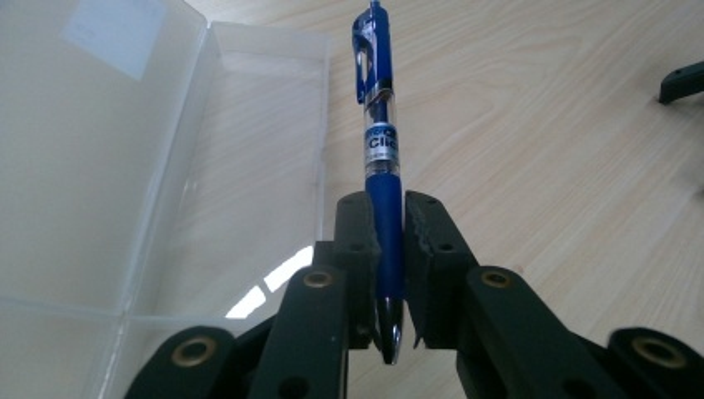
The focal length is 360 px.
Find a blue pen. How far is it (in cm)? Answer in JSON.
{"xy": [371, 27], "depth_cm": 14.9}
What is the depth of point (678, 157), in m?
0.240
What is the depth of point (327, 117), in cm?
21.4
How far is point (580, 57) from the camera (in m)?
0.277
